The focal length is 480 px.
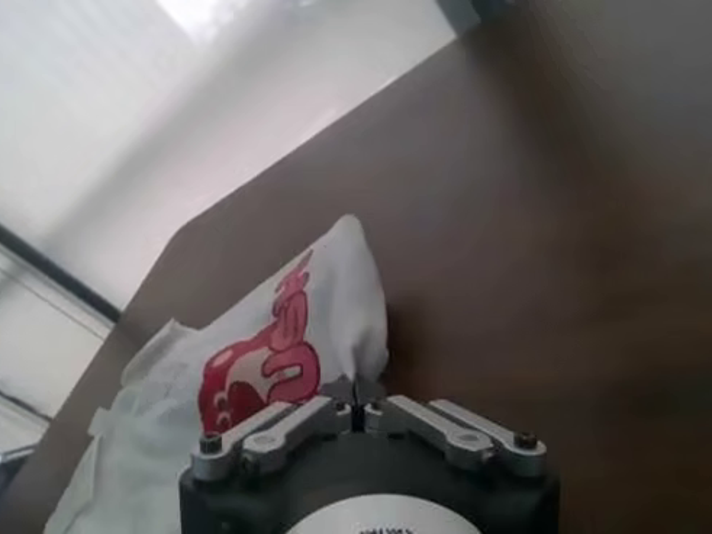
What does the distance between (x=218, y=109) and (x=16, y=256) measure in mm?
797

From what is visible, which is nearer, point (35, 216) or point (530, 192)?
point (530, 192)

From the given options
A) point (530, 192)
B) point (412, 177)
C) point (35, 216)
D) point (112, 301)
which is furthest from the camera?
point (112, 301)

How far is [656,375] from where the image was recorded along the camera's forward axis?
0.167 meters

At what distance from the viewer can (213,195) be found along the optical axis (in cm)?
96.4

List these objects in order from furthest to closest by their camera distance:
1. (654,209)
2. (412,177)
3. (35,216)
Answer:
(35,216), (412,177), (654,209)

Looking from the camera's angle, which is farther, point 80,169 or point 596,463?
point 80,169

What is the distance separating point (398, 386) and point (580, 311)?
9.5 centimetres

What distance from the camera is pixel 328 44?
0.733m

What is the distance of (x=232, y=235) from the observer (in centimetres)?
58.5

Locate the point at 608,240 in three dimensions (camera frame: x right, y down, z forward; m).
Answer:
(0.112, -0.012, 0.218)

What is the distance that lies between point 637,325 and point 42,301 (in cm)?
156.5

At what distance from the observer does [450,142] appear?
0.374 metres

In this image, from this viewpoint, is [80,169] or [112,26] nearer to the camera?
[112,26]

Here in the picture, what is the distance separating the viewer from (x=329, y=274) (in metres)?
0.271

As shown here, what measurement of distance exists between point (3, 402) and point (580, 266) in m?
2.520

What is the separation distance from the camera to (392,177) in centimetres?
39.9

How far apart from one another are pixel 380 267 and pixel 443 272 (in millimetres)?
56

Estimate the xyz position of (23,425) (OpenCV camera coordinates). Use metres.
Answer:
(-1.591, 0.760, 2.170)

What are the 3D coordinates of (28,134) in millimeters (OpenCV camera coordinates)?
(-667, -270, 933)

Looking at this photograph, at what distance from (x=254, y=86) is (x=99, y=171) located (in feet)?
1.391

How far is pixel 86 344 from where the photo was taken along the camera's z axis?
1498 mm

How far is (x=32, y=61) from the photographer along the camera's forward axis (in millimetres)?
819
